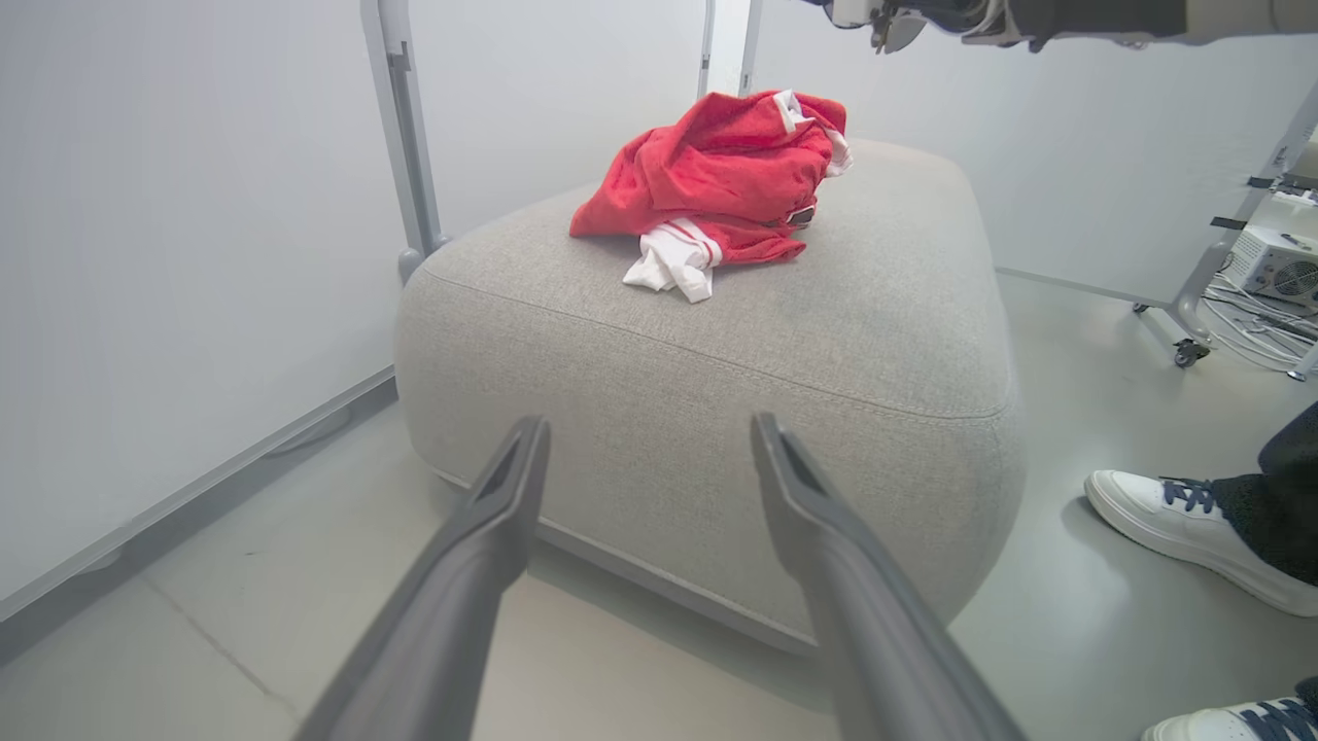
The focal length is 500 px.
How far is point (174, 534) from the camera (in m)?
0.528
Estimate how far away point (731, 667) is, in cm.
46.1
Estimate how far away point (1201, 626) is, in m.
0.504
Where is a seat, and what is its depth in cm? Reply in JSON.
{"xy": [771, 351], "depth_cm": 32.9}
